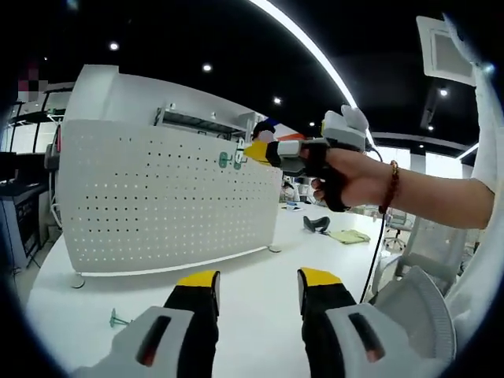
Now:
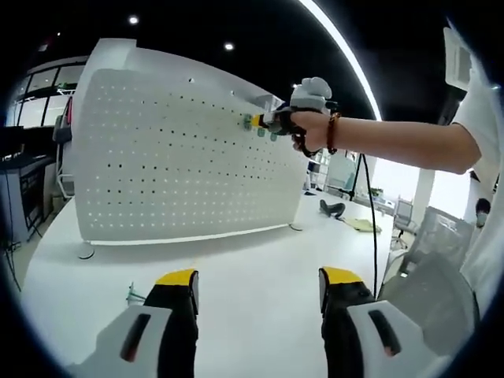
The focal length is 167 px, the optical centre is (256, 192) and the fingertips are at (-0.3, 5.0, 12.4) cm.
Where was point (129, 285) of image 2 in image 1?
[111, 311]
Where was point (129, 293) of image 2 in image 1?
[112, 317]
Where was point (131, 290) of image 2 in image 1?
[114, 315]
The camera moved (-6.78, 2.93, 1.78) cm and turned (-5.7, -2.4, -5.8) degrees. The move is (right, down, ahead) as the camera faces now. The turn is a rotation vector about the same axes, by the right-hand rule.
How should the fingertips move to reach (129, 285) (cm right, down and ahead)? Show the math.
Same point in image 1: (111, 311)
Lens distortion: too large to triangulate
Depth ≈ 18.6 cm
Right of the camera ≈ -21.4 cm
Down from the camera ≈ 15.7 cm
Offset = (right, down, depth) − fingertips = (-21.4, 15.7, 18.6) − (-0.3, 5.0, 12.4) = (-21.1, 10.7, 6.2) cm
Would closing now pinch that exact spot? no
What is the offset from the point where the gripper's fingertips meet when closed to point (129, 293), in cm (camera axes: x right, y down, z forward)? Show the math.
Same point in image 1: (112, 317)
Lens distortion: too large to triangulate
Depth ≈ 15.8 cm
Right of the camera ≈ -18.7 cm
Down from the camera ≈ 14.9 cm
Offset = (right, down, depth) − fingertips = (-18.7, 14.9, 15.8) − (-0.3, 5.0, 12.4) = (-18.4, 9.9, 3.4) cm
Would closing now pinch that exact spot? no
